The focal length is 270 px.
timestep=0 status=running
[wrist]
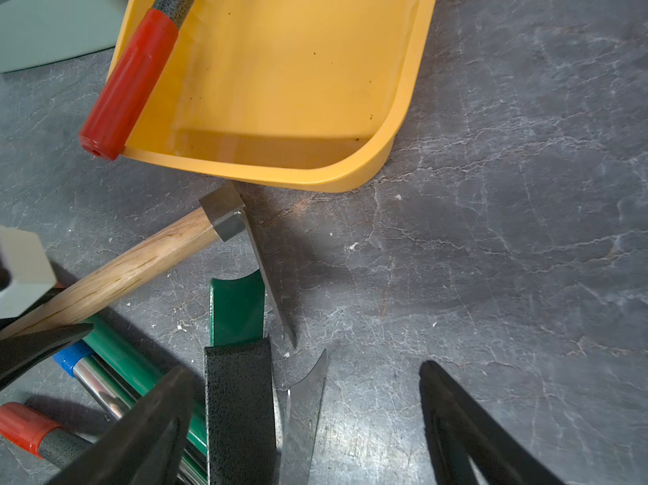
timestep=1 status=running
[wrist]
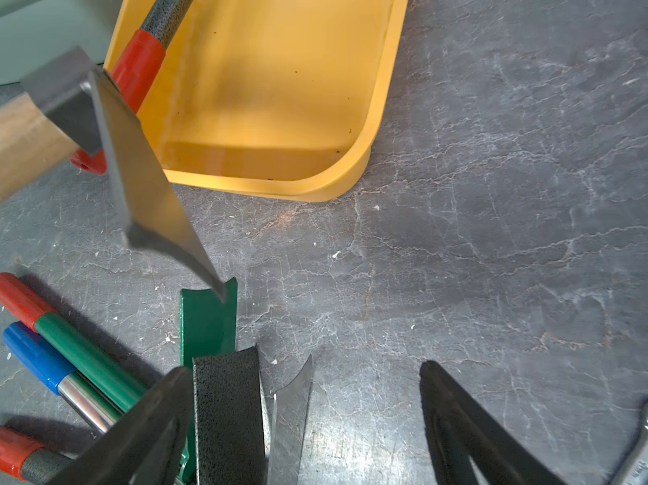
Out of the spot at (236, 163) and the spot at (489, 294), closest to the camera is the spot at (489, 294).
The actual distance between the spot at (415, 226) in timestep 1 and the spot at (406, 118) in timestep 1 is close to 8 centimeters.
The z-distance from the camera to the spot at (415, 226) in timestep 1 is 21 centimeters.
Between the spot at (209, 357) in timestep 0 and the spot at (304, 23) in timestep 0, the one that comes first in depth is the spot at (209, 357) in timestep 0.
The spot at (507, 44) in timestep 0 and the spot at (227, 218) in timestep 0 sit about 23 centimeters from each other.
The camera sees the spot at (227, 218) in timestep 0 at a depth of 19 centimeters.
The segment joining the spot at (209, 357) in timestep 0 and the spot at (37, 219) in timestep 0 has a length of 38 centimeters.
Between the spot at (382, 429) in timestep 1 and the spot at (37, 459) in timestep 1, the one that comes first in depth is the spot at (382, 429) in timestep 1.
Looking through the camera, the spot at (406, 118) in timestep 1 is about 23 centimeters away.
